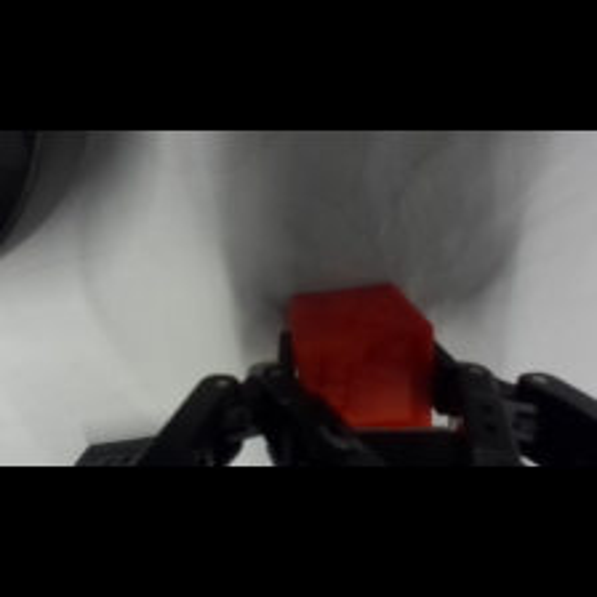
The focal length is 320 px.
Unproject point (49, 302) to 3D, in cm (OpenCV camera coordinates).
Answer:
(-13.4, 0.0, 17.3)

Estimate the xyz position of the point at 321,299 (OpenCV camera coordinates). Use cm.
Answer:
(1.1, -0.1, 15.9)

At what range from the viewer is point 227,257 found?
6.42 inches

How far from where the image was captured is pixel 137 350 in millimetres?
182

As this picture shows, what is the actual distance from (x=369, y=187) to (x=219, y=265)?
0.082m

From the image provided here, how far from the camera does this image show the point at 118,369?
186 mm

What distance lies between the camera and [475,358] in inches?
7.16

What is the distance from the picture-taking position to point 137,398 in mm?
194

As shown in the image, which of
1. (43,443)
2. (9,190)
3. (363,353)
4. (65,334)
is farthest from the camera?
(43,443)

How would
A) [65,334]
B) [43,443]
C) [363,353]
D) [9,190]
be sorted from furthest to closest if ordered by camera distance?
1. [43,443]
2. [65,334]
3. [9,190]
4. [363,353]

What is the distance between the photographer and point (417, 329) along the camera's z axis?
12.0 centimetres

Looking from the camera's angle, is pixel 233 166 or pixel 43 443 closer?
pixel 233 166

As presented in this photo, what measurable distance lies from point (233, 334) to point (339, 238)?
0.077m

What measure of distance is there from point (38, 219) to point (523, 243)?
0.210m

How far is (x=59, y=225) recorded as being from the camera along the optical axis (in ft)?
0.520

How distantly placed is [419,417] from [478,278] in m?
0.082

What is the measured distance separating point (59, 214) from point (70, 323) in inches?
2.32

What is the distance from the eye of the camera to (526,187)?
15.1 cm

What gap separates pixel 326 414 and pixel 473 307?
0.123 m

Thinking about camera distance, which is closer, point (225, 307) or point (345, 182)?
point (345, 182)

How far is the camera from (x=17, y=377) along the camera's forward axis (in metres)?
0.189

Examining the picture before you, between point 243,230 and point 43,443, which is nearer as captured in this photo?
point 243,230

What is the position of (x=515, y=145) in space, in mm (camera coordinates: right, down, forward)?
(97, -71, 144)
